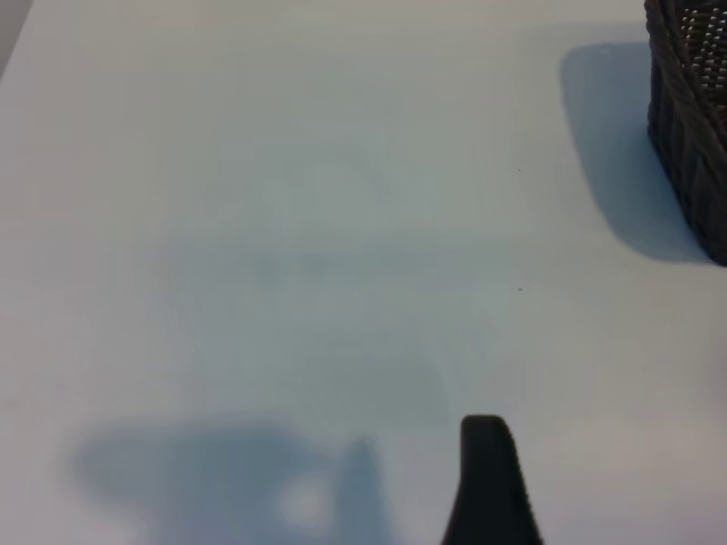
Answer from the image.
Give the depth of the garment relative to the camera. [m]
This photo doesn't show any garment.
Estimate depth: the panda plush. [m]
This image doesn't seem to have a panda plush in it.
